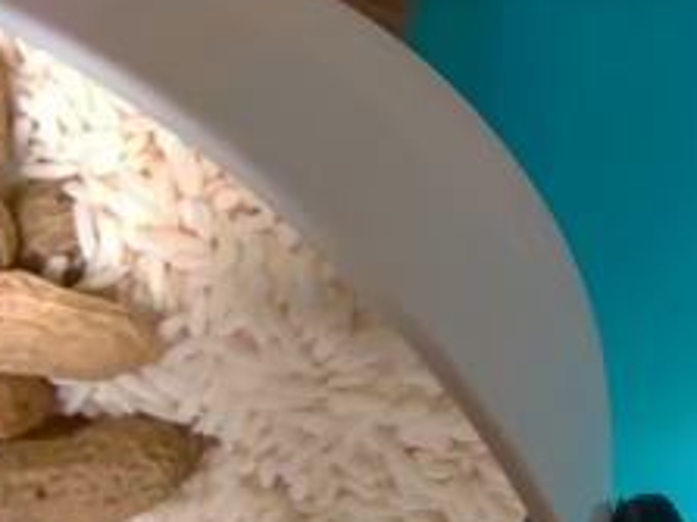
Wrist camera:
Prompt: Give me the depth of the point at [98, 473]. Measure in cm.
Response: 11.6

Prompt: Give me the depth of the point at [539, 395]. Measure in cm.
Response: 8.0

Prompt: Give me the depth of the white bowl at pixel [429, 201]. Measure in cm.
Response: 8.3

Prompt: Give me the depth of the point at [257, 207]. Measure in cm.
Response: 9.8

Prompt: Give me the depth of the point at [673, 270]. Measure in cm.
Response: 22.9

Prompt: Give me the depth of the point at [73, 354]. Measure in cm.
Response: 10.7

